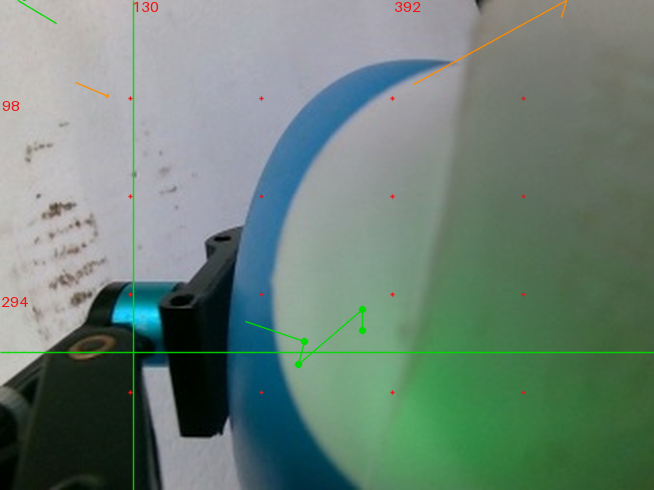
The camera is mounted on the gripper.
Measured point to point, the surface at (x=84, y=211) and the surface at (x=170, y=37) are 100 millimeters apart.
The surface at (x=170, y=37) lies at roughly 239 millimeters from the camera.
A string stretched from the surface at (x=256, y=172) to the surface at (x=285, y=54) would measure 66 millimeters.
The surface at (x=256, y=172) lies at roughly 228 millimeters from the camera.
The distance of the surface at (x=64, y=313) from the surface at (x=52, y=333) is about 11 millimeters.
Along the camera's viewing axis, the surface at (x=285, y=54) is 236 millimeters out.
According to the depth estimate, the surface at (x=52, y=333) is 220 millimeters from the camera.
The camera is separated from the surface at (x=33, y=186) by 231 millimeters.
